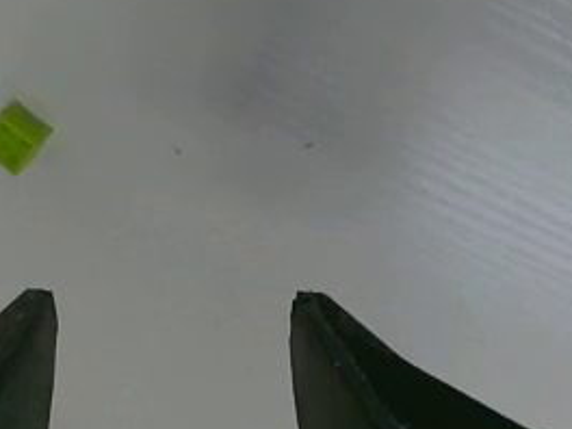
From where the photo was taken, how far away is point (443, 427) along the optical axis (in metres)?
0.089

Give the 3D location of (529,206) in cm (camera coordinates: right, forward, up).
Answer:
(6.8, 24.8, 0.2)

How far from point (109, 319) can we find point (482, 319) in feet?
0.421

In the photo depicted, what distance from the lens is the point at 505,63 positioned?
0.229 metres

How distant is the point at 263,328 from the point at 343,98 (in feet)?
0.293

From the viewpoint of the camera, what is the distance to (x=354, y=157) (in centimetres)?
25.2

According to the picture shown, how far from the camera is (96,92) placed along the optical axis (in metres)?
0.260

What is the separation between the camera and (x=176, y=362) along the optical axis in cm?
30.8

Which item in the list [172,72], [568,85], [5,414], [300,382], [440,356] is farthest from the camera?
[440,356]

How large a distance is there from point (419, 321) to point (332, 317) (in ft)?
0.496

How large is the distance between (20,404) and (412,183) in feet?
0.531

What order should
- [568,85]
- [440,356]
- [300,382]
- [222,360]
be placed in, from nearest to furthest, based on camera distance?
[300,382] < [568,85] < [440,356] < [222,360]

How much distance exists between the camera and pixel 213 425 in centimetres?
32.0

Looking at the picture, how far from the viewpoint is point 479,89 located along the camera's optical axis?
0.769 feet

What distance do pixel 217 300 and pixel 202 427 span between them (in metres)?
0.061

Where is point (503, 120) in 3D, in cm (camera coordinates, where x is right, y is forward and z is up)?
(5.8, 23.7, 2.6)

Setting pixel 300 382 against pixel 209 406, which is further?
pixel 209 406

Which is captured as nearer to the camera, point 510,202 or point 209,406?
point 510,202

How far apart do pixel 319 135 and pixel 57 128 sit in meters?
0.086

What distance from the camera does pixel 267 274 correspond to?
0.280 metres

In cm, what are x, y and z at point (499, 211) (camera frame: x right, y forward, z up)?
(6.0, 25.1, 0.1)

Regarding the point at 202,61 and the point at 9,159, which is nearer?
the point at 202,61

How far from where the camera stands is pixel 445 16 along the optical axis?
8.91 inches
